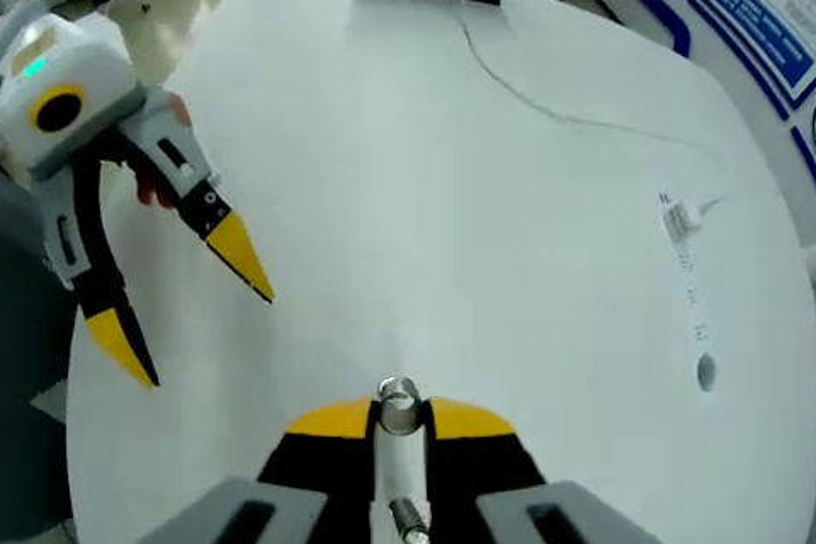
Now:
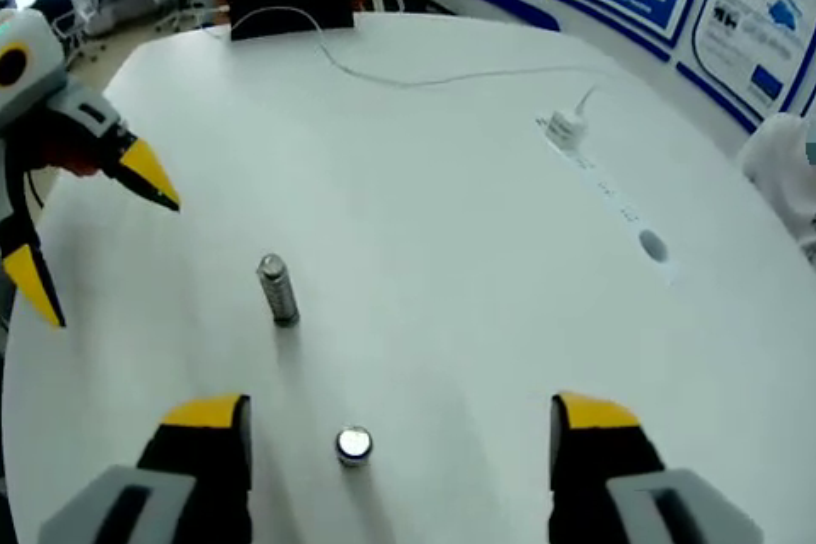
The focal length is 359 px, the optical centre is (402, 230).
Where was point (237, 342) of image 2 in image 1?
[322, 395]
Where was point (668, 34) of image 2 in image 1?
[794, 95]
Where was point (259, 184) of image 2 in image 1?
[371, 214]
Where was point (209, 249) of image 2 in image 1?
[308, 284]
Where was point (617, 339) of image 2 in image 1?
[635, 460]
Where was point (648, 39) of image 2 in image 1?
[773, 90]
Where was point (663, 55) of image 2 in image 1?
[783, 112]
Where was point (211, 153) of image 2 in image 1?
[323, 153]
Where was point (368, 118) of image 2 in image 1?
[499, 150]
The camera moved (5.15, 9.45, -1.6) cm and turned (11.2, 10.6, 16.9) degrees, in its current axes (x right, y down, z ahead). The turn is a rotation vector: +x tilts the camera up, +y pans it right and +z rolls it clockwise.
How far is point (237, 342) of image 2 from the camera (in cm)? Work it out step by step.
In image 1: (322, 395)
Lens distortion: too large to triangulate
Estimated depth ≈ 19.4 cm
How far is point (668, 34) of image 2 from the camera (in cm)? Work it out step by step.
In image 1: (794, 95)
Lens distortion: too large to triangulate
Estimated depth ≈ 139.3 cm
